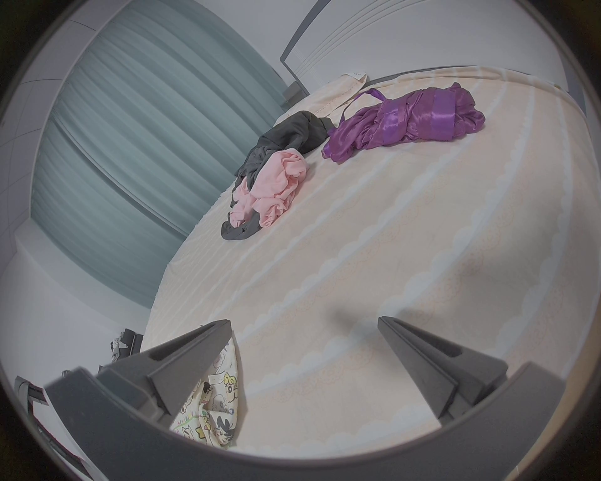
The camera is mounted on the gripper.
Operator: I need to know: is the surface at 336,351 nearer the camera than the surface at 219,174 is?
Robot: Yep
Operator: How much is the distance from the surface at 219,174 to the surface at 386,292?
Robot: Approx. 1595 mm
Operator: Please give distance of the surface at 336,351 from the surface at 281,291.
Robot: Approx. 103 mm
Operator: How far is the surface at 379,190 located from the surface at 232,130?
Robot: Approx. 1490 mm
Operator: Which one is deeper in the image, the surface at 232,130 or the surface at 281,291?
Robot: The surface at 232,130
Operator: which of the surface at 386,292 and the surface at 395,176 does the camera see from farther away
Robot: The surface at 395,176
